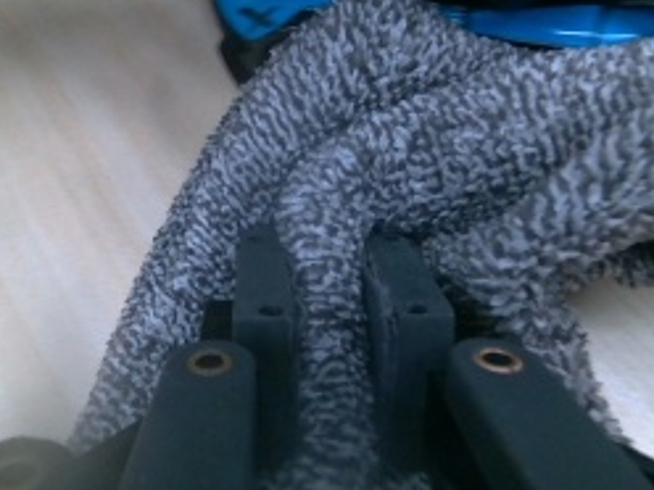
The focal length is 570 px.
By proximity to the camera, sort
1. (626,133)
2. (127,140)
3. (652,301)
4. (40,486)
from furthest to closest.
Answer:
(127,140), (652,301), (626,133), (40,486)

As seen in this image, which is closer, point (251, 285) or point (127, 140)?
point (251, 285)

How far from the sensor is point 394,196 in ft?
0.303

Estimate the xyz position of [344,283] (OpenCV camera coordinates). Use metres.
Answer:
(0.002, 0.006, 0.089)

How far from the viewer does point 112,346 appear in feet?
0.307

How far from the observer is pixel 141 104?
14.4cm

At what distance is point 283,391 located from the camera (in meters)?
0.076

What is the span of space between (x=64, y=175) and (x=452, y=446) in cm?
11.4

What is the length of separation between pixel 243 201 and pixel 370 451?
48mm

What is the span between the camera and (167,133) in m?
0.141

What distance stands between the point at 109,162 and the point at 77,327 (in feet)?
0.139

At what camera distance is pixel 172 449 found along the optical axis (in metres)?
0.056

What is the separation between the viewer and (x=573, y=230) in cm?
8.3

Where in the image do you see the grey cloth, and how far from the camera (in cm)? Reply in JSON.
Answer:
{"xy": [502, 146], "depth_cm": 8.7}

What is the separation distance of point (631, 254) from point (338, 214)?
0.155 ft

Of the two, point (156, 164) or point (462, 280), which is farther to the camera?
point (156, 164)

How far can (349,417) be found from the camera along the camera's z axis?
0.082m

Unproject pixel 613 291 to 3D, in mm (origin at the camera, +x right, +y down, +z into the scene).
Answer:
(56, 9, 119)
